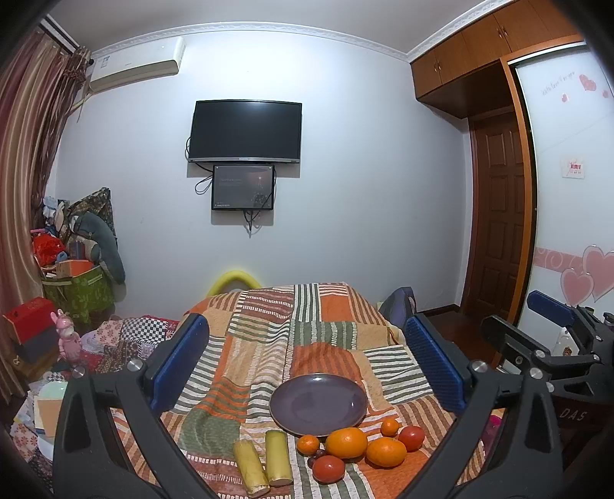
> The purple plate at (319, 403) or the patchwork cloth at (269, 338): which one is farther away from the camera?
patchwork cloth
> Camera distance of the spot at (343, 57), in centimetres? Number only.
146
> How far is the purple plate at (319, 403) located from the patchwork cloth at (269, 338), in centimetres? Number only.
30
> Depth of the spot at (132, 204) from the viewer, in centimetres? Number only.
128
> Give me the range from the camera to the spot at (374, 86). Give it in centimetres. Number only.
156
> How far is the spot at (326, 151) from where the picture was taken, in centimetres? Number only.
156
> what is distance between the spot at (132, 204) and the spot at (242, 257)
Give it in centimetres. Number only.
89
